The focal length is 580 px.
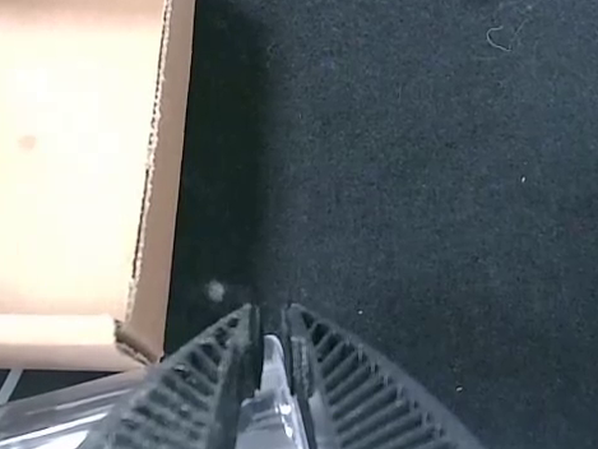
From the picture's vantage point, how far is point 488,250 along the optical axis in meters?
0.196

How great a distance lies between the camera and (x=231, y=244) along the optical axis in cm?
19.3

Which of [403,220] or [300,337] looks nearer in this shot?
[300,337]

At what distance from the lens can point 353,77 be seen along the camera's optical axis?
0.218 m

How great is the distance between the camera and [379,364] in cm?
10.7

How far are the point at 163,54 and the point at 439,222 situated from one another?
0.104 meters

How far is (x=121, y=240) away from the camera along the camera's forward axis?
192mm

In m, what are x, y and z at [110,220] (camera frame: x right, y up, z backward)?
(-0.063, 0.001, -0.194)

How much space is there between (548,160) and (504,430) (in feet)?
0.319

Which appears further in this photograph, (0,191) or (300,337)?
(0,191)

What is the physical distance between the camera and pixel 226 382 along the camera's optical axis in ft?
0.349

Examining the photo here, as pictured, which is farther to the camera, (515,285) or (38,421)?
(515,285)

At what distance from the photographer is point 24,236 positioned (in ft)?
0.627

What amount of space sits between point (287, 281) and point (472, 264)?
2.48 inches

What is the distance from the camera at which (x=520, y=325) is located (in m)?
0.187

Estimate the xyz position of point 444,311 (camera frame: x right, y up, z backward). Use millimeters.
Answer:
(48, -29, -188)

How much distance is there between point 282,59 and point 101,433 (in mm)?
161
